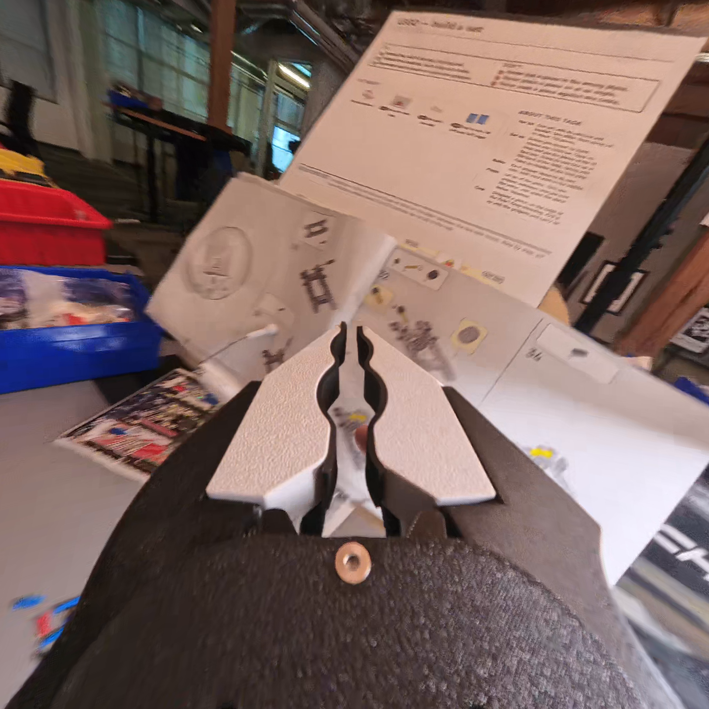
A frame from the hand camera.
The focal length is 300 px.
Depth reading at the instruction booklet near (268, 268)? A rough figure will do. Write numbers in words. thirty-one centimetres
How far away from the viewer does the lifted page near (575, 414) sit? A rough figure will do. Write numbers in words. twenty centimetres
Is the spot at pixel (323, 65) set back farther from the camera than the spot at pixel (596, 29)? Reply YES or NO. YES
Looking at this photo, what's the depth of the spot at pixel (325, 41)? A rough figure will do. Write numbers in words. three hundred fifty-seven centimetres
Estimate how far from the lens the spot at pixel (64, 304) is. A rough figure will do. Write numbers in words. forty-seven centimetres
